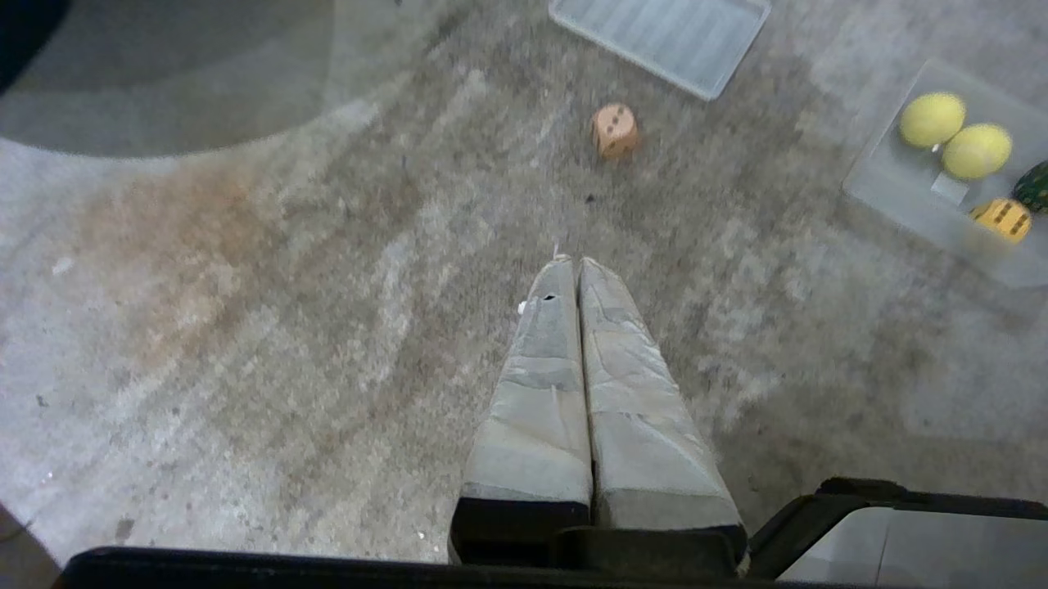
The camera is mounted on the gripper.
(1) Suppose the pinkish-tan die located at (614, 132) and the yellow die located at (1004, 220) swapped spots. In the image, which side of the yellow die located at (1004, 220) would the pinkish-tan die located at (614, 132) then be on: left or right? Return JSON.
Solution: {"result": "right"}
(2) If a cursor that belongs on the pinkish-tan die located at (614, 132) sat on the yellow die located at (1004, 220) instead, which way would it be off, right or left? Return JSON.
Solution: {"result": "right"}
